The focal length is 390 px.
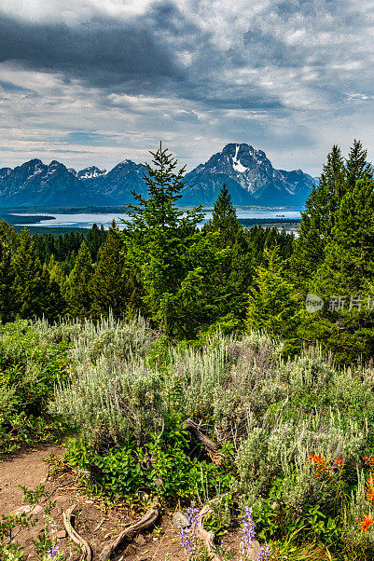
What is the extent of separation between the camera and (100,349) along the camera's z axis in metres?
7.17

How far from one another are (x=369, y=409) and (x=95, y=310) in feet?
92.1

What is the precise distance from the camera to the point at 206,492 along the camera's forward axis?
12.6 feet

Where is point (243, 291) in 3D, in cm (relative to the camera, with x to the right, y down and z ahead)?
(571, 112, 3856)

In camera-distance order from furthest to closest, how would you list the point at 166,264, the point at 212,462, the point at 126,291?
1. the point at 126,291
2. the point at 166,264
3. the point at 212,462

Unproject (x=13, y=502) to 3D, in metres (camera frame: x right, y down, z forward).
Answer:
(-1.86, 2.39, 4.11)

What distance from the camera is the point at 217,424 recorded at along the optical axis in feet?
15.3

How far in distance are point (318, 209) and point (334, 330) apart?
40.4 feet

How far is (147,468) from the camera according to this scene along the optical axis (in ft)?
13.9

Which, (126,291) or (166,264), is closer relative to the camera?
(166,264)

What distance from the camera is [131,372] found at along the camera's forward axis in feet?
16.9

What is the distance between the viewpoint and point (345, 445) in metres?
3.98

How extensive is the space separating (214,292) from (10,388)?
13.2 meters

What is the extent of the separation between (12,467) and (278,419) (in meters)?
3.41

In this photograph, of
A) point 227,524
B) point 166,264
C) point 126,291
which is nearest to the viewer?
point 227,524

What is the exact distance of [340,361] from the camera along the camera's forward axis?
16.3 metres

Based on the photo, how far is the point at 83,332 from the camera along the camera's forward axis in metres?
8.40

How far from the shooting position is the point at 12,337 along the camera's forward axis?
23.6 ft

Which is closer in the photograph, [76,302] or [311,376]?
[311,376]

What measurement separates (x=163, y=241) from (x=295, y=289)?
415 inches

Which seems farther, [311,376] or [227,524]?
[311,376]

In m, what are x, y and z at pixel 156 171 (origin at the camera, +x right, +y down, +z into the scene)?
(-1.12, -4.04, 14.71)

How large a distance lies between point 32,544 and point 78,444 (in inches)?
44.2
